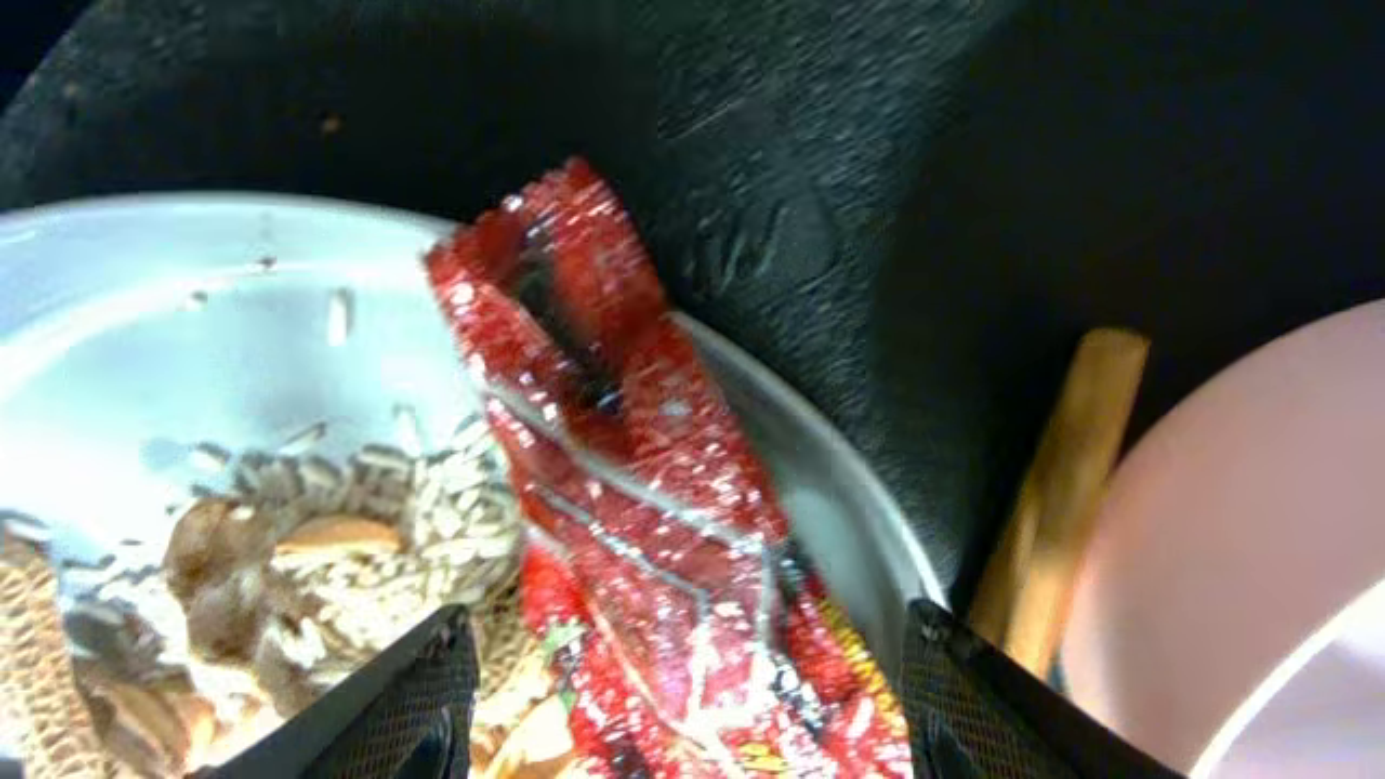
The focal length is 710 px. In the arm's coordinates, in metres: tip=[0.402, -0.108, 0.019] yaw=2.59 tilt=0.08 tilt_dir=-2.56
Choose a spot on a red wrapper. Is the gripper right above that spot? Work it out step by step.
Red wrapper: pixel (628, 520)
Where the gripper would land: (687, 639)
Offset right in the picture ≈ -0.007 m
Offset up in the picture ≈ 0.021 m
Picture right, in the arm's axes = (cos(yaw), sin(yaw)) = (cos(2.59), sin(2.59)) = (-0.852, 0.524)
Picture up, in the arm's axes = (-sin(yaw), cos(yaw)) = (-0.524, -0.852)
Move = offset right * picture right + offset up * picture up = -0.007 * (-0.852, 0.524) + 0.021 * (-0.524, -0.852) = (-0.005, -0.022) m
Target = tip + move = (0.402, -0.108) + (-0.005, -0.022) = (0.397, -0.130) m
Length of the move = sqrt((-0.005)^2 + (-0.022)^2) = 0.023 m
Lined up (within 0.02 m)? 0.023 >= 0.02, so no
